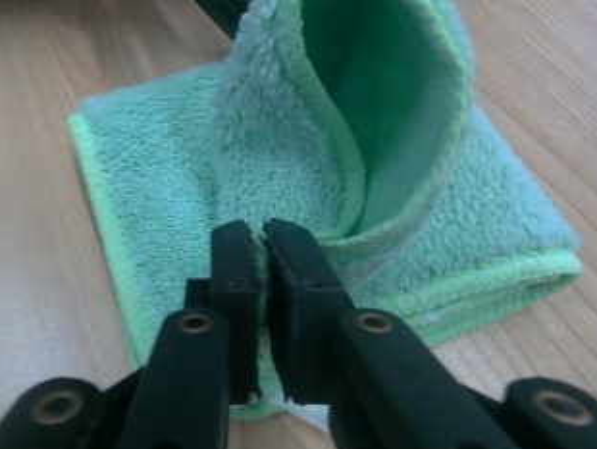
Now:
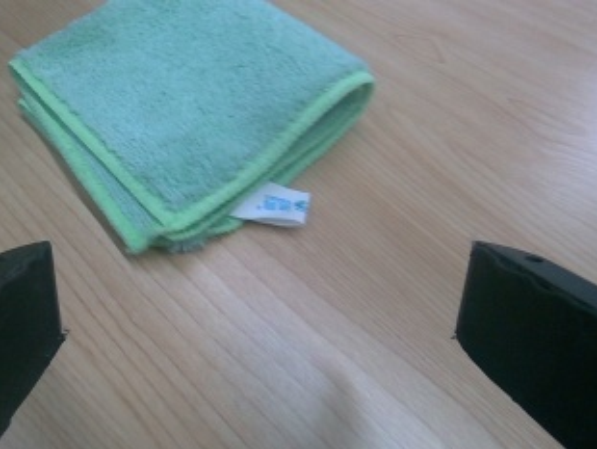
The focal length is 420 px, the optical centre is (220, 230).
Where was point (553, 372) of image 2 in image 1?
on the gripper
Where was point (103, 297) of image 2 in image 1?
[489, 326]
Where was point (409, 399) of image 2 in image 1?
out of view
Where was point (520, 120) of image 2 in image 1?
out of view
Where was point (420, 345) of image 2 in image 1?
out of view
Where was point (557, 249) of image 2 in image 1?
out of view
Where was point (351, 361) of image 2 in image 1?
out of view
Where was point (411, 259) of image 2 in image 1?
out of view
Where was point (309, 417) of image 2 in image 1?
out of view
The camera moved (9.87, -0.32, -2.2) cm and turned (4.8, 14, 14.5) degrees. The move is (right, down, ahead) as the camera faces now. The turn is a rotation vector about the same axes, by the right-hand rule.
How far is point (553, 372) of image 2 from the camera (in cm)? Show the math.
Match in image 1: it moves with the camera, so can't triangulate
Estimated depth ≈ 7.0 cm
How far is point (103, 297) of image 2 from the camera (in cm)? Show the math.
Match in image 1: (489, 326)
Lens distortion: small
With the camera's turn undone = (489, 326) rotated by (-4.8, -14, -14.5) degrees = (383, 298)
Shift in x = 383 - 103 = 280 px
Pixels from centre = 383 - 220 = 163 px
Depth = (focal length × move right - pixels from centre × move ahead) / shift = (420 × 9.87 - 163 × (-2.2)) / 280 = (4145.4 - (-358.6)) / 280 = 4504 / 280 = 16.1 cm
